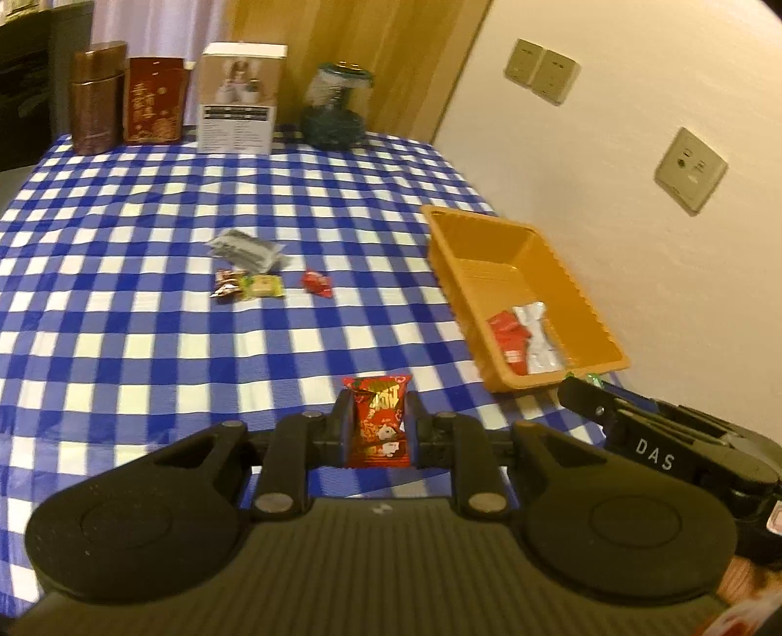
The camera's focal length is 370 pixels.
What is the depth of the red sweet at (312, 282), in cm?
41.6
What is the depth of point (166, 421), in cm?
25.3
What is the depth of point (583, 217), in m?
0.499
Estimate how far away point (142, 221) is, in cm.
39.6
